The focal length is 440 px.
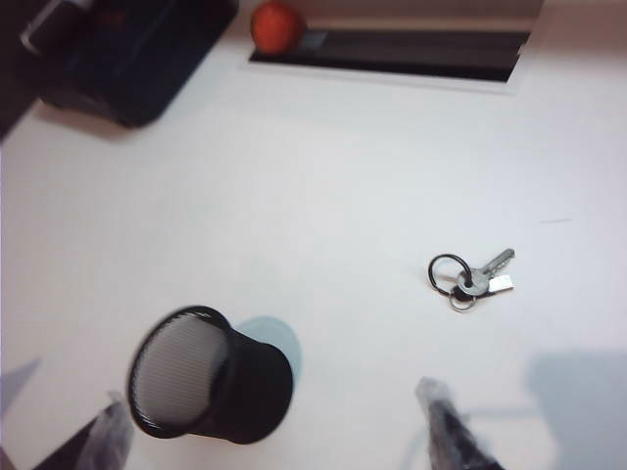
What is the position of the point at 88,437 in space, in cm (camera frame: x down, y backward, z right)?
(3.7, -8.1, -4.2)

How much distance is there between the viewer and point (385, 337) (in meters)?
0.365

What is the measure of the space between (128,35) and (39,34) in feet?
0.547

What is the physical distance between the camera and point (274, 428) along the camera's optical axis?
365mm

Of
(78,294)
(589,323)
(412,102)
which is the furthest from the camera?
(78,294)

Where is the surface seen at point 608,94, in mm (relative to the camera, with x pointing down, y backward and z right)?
(-121, -388, 252)

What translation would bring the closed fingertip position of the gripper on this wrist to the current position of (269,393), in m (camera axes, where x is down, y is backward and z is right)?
(0.087, -0.252, -0.029)

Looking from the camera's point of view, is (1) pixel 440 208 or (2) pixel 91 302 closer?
(1) pixel 440 208

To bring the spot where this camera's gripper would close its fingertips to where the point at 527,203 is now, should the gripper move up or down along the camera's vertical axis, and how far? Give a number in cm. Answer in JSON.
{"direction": "up", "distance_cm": 6.2}

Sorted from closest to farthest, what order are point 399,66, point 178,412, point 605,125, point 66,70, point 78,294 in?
point 178,412
point 605,125
point 399,66
point 78,294
point 66,70

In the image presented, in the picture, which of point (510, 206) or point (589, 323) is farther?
point (510, 206)

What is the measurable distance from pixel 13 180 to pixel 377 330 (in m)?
0.739

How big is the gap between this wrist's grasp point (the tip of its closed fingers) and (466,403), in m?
0.262

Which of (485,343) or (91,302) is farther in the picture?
(91,302)

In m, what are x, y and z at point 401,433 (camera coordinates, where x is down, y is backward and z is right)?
(0.145, -0.325, 0.060)

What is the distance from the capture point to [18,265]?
2.114 feet

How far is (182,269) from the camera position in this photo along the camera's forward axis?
0.502 meters

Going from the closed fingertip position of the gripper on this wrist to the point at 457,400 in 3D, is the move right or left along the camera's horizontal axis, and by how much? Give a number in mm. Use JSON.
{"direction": "right", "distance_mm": 108}

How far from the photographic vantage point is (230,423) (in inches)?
12.52

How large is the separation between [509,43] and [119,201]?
522mm

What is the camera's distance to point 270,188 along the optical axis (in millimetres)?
506

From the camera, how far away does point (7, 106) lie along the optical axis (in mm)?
904

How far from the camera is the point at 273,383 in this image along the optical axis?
355mm

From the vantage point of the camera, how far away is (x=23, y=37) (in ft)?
2.282

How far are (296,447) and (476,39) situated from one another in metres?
0.444

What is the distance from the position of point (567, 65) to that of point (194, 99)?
1.602 ft

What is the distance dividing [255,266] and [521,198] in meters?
0.258
